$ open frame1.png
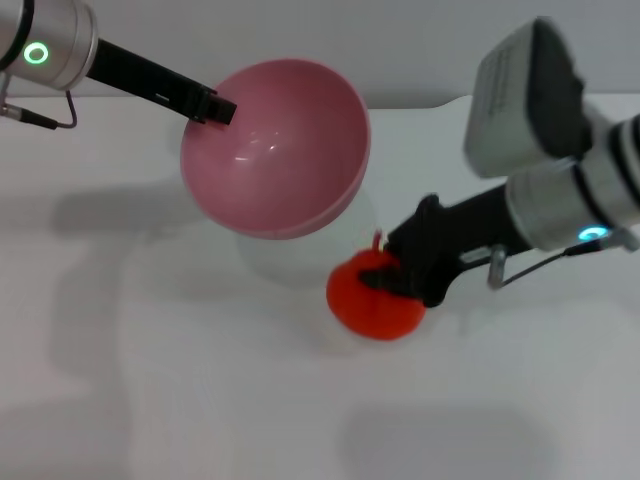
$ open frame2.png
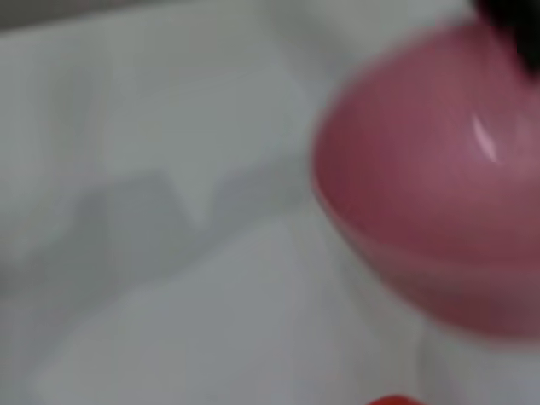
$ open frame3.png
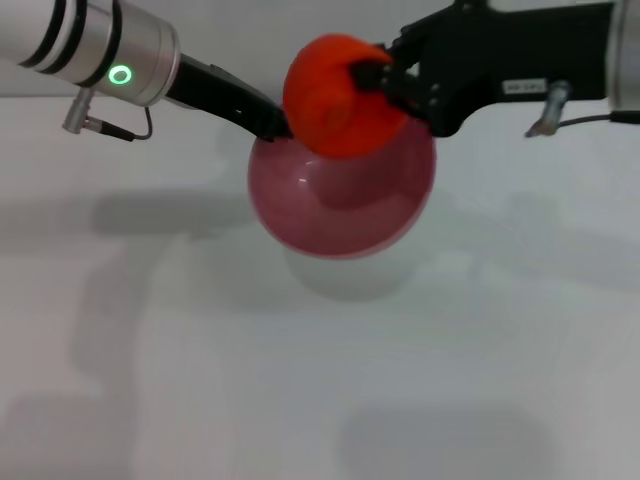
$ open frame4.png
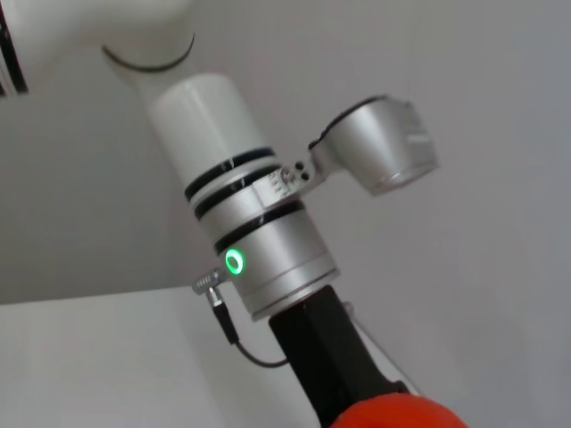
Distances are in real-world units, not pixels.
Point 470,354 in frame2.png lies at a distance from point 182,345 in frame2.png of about 17.1 cm.
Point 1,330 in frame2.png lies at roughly 33.3 cm from the camera.
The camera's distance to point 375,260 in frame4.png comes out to 70.0 cm.
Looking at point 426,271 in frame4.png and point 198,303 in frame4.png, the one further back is point 198,303 in frame4.png.
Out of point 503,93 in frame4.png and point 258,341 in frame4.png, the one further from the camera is point 258,341 in frame4.png.
